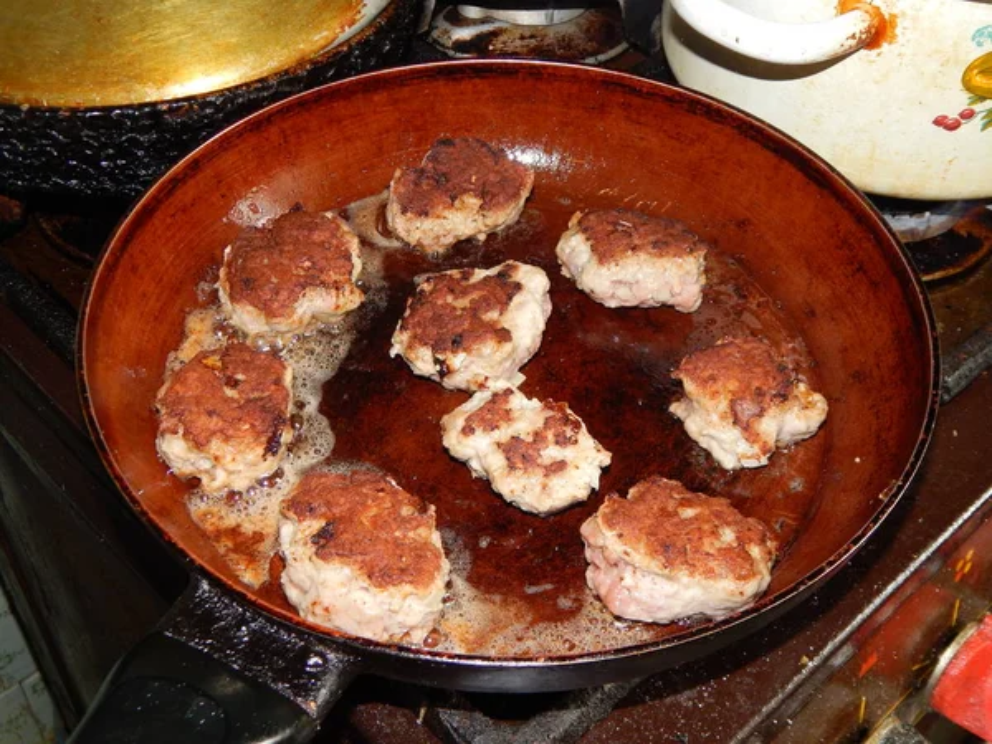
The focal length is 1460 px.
Straight-line distance, the breaded patty at (675, 554) to the spot at pixel (371, 273): 17.9 centimetres.
Seen from the camera, the breaded patty at (675, 554) lies at a depth of 47.8 centimetres.
The straight-line distance between the spot at pixel (619, 356) and the spot at pixel (225, 235) is 16.4 centimetres.
The photo places the spot at pixel (619, 356) at a depth of 55.9 centimetres.
